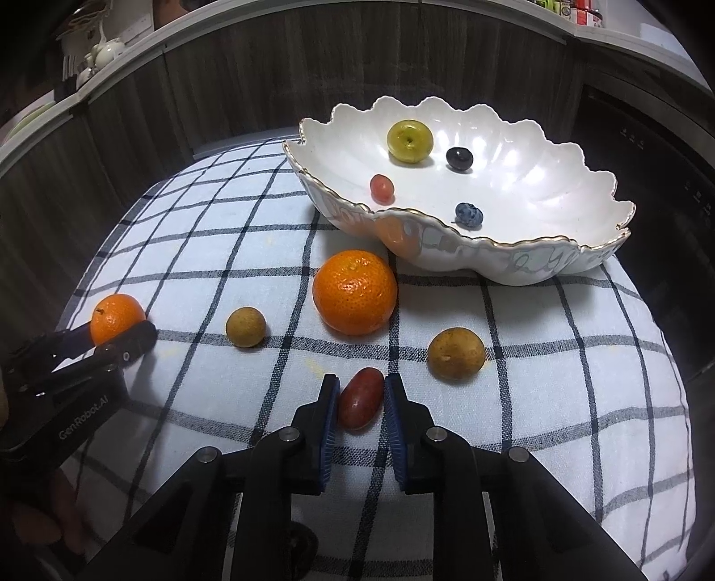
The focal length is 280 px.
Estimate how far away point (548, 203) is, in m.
0.209
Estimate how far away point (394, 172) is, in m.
0.250
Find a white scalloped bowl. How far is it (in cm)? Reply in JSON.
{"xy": [552, 214], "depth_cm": 20.0}
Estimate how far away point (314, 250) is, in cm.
19.3
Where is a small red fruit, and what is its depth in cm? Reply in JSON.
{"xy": [380, 186], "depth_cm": 20.6}
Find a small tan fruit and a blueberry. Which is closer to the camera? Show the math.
Small tan fruit: at (455, 354), depth: about 11.8 cm
Blueberry: at (470, 216), depth: about 18.2 cm
Comparison: 11.8 < 18.2
Answer: small tan fruit
